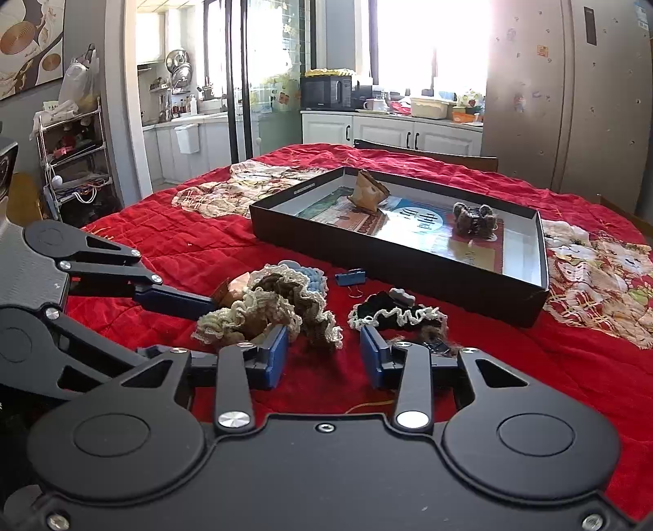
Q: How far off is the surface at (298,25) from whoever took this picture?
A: The z-distance from the camera to the surface at (298,25) is 1.982 m.
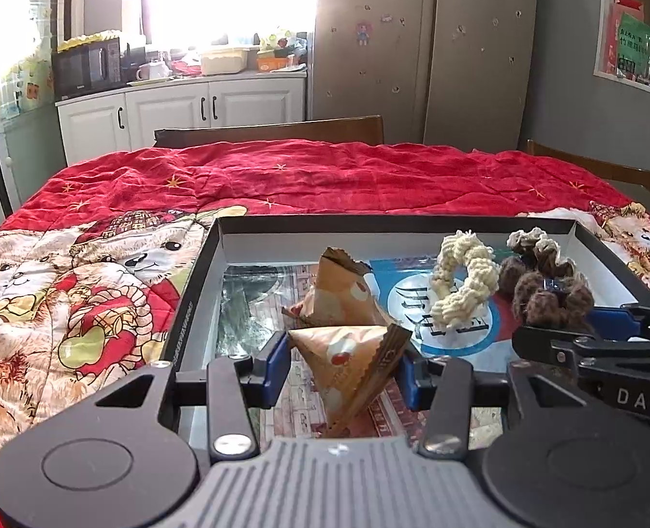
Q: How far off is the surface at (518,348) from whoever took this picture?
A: The z-distance from the camera to the surface at (518,348) is 0.172 m.
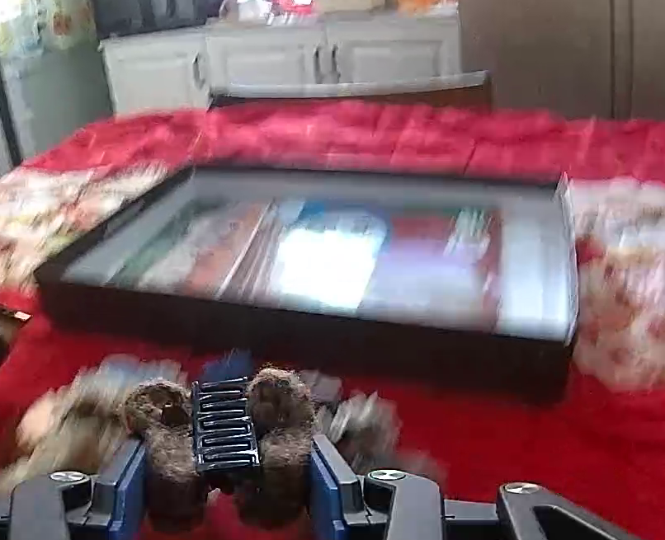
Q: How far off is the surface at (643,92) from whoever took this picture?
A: The z-distance from the camera to the surface at (643,92) is 1.353 m.
